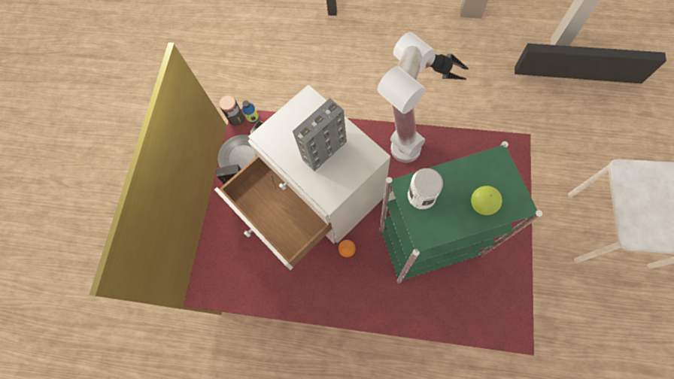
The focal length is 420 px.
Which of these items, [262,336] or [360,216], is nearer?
[360,216]

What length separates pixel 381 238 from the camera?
1.676m

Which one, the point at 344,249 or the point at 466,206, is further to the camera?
the point at 344,249

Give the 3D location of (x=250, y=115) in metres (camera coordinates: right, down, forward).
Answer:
(-0.375, -0.320, 1.819)

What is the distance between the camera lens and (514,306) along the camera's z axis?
1.560 metres

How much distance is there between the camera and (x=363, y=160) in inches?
53.10

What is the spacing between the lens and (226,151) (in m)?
1.835

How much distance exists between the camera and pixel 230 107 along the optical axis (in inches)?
69.04

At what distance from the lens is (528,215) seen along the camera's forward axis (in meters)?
1.079

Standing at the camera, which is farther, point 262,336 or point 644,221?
point 262,336

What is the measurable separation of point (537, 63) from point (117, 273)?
8.273 ft

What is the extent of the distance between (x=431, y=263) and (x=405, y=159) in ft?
1.608

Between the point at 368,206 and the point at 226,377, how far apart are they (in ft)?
4.315

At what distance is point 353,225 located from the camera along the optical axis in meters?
1.671

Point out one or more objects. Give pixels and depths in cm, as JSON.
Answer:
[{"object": "can", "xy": [425, 188], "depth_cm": 100.5}, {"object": "bottle", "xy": [250, 112], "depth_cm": 180.2}, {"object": "box", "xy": [321, 134], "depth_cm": 118.5}]

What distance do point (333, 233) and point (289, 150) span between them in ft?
1.193

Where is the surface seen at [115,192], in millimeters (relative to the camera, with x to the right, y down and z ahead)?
(-1380, 16, 2622)

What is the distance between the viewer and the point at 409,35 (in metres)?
1.423
